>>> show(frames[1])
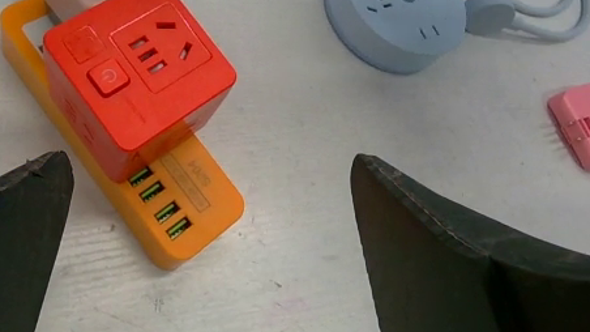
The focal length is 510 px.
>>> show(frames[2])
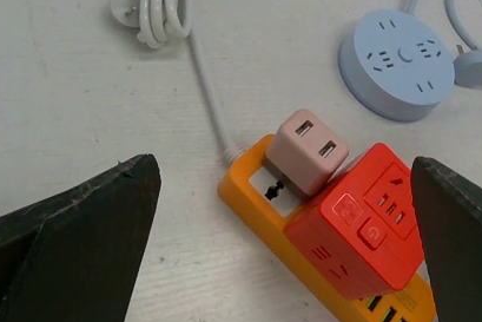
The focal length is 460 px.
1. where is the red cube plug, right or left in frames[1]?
left
